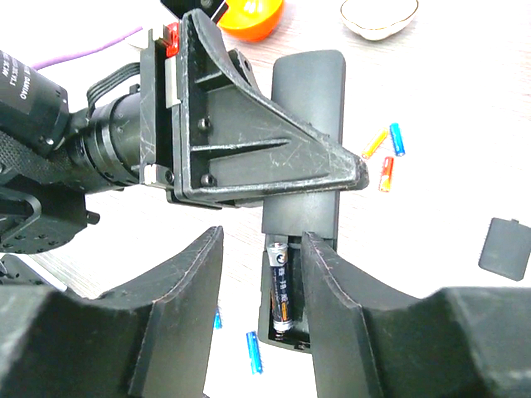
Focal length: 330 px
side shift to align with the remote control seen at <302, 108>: 2.1 cm right
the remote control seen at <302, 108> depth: 16.1 cm
